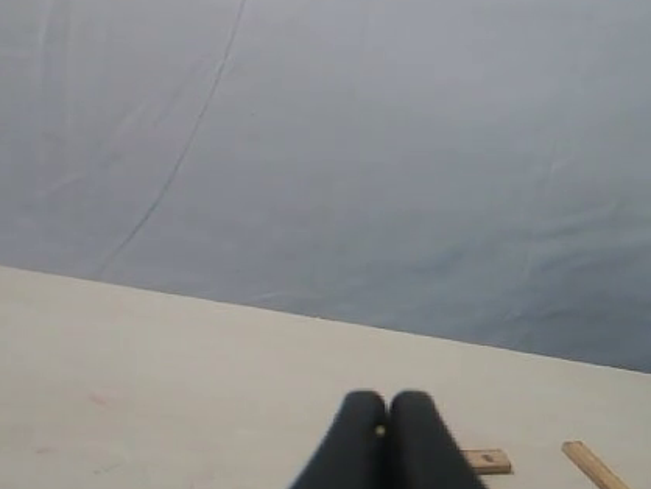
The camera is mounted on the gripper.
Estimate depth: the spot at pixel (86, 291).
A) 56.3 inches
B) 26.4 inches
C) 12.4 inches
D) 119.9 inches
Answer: B)
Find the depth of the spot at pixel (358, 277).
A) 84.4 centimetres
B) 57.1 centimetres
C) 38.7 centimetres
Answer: A)
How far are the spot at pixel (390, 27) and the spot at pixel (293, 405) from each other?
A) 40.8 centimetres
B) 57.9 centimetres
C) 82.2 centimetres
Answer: A)
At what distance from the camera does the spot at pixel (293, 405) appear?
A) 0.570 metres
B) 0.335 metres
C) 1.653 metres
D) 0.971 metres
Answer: A)
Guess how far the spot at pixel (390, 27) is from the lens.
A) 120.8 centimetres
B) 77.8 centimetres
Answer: B)
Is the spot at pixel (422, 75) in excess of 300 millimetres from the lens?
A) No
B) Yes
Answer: B)
